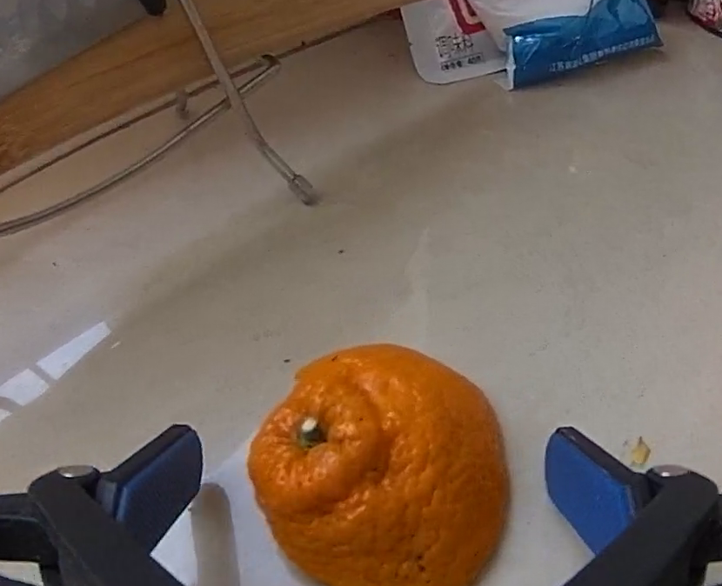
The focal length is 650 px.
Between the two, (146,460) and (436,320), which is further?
(436,320)

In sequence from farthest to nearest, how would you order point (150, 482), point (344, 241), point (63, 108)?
1. point (344, 241)
2. point (63, 108)
3. point (150, 482)

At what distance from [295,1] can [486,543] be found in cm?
19.7

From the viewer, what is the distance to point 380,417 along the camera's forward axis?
140mm

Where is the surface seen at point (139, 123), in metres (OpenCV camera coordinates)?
(-0.110, -0.084, 0.302)

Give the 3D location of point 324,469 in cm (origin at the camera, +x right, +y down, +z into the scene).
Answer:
(-0.7, 3.6, 13.0)

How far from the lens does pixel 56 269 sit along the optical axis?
0.749ft

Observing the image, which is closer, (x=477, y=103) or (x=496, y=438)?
(x=496, y=438)

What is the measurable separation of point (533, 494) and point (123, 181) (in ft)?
0.687

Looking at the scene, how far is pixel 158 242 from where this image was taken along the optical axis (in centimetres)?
23.5

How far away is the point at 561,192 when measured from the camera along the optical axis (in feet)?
0.793

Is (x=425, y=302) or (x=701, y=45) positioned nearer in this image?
(x=425, y=302)

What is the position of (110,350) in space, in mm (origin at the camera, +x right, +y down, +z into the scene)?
(-80, 19, 198)

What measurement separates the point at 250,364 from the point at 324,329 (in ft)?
0.083

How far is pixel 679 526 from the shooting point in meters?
0.077

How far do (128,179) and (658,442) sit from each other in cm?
22.9

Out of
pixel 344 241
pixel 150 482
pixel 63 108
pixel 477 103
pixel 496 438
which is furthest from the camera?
pixel 477 103

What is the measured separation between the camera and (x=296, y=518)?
132 millimetres

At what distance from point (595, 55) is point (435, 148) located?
117 millimetres

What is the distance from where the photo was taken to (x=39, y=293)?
0.220 m

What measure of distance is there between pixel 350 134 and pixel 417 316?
0.113 metres

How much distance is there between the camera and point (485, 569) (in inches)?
5.54

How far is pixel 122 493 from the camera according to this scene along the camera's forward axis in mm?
105
